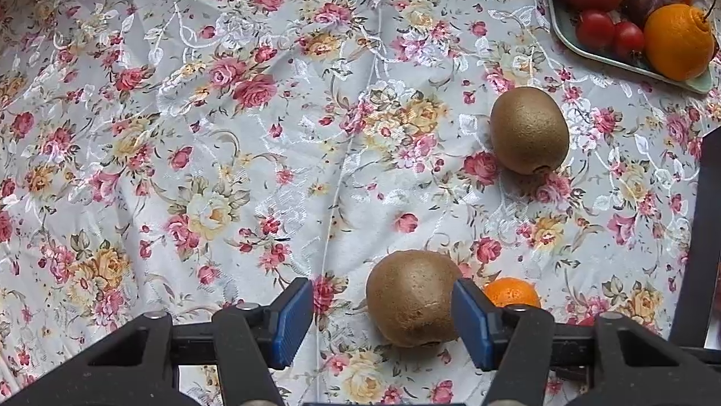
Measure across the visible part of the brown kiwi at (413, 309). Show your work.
True size: about 5.0 cm
Endpoints: (413, 250), (413, 346)
Size in the image = 346 - 250 = 96 px
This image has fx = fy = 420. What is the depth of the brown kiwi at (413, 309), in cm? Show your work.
Distance from the camera = focal length * true size / size in the image = 420 * 5.0 / 96 = 21.9 cm
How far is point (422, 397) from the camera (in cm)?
22.4
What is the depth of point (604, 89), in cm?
30.1
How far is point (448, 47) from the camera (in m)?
0.296
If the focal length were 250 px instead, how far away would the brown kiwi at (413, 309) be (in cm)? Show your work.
Distance from the camera = focal length * true size / size in the image = 250 * 5.0 / 96 = 13.0 cm
